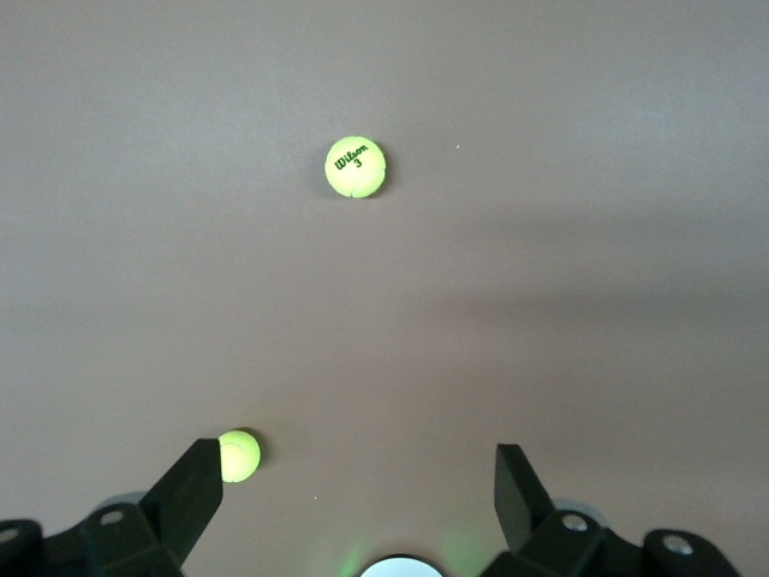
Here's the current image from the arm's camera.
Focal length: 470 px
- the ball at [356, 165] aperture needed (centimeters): 6.7
